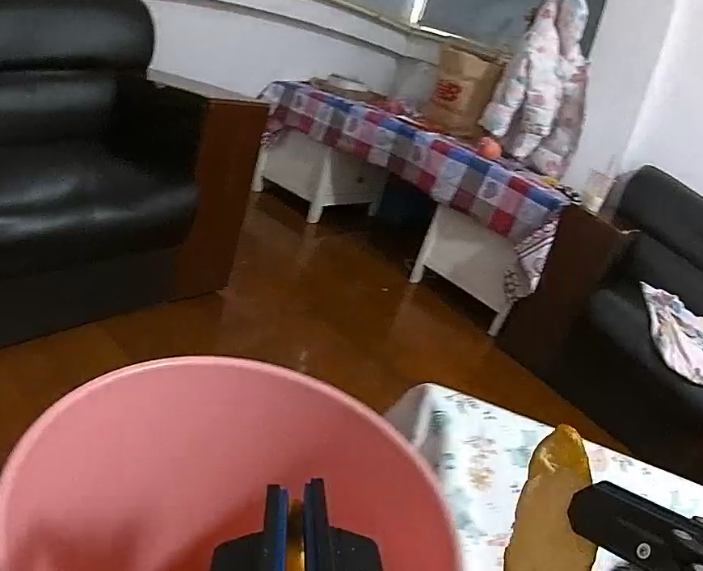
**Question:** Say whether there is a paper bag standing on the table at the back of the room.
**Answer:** Yes, there is.

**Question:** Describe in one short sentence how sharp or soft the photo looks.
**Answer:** The photo looks slightly soft, with fine details smeared.

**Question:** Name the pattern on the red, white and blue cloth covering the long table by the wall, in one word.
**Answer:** Checkered

**Question:** Which one is farther, camera-wise: the pink bin at (147, 483) or the surface at (437, 318)?
**Answer:** The surface at (437, 318).

**Question:** what's the real distance the surface at (650, 200) to the pink bin at (147, 483)
Round it. Don't use digits.
**Answer:** One hundred ninety-four centimetres.

**Question:** Let me know the depth of the surface at (206, 199). Round it. Don't use digits.
**Answer:** One hundred thirteen centimetres.

